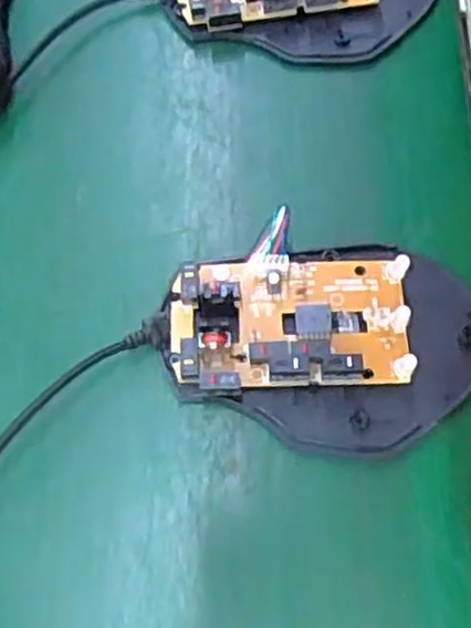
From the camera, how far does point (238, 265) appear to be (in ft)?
0.910

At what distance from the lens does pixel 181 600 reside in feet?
0.793

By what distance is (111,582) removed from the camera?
245 millimetres

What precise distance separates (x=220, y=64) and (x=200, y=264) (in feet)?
0.301

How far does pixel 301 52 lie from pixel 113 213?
0.330 feet

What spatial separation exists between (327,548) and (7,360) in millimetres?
125

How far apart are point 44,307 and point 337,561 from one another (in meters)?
0.134

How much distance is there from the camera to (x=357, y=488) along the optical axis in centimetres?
25.2

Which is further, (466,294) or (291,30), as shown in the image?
(291,30)

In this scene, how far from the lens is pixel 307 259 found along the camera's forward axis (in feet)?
0.922

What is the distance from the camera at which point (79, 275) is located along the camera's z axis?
0.947 feet

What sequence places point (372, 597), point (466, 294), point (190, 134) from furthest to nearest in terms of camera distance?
point (190, 134) > point (466, 294) > point (372, 597)

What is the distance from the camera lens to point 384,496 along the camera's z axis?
0.250 m

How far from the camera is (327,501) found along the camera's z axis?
0.824ft

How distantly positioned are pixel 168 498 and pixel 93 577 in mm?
34

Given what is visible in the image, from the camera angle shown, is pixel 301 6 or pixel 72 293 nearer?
pixel 72 293

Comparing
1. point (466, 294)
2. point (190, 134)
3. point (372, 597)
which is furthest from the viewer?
point (190, 134)

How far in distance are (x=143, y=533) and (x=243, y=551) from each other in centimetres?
3.3

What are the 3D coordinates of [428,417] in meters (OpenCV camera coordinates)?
(0.064, 0.034, 0.258)

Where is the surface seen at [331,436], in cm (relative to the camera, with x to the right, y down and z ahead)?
(3.2, 4.1, 25.9)

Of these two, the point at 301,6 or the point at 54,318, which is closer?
the point at 54,318

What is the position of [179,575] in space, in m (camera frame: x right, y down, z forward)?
(-0.017, 0.083, 0.245)

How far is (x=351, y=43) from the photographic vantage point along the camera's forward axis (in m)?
0.319
